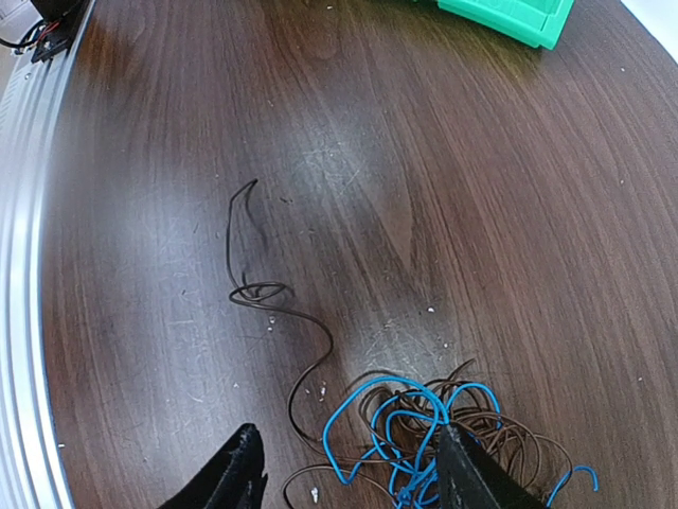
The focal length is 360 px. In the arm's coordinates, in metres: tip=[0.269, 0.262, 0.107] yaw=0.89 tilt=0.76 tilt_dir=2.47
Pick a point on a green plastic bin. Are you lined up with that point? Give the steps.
Green plastic bin: pixel (535, 21)
Going straight down, the gripper lands at: (352, 413)
Gap right in the image ≈ 0.161 m
Gap up in the image ≈ 0.275 m
Image right, in the arm's axes = (cos(yaw), sin(yaw)) = (cos(0.89), sin(0.89)) = (0.629, 0.777)
Image up, in the arm's axes = (-sin(yaw), cos(yaw)) = (-0.777, 0.629)
Move = gap right * image right + gap up * image up = 0.161 * (0.629, 0.777) + 0.275 * (-0.777, 0.629) = (-0.112, 0.298) m
New position = tip + move = (0.269, 0.262) + (-0.112, 0.298) = (0.157, 0.560) m
Distance to move = sqrt((-0.112)^2 + 0.298^2) = 0.318 m
Lined up (within 0.02 m)? 0.318 >= 0.02, so no
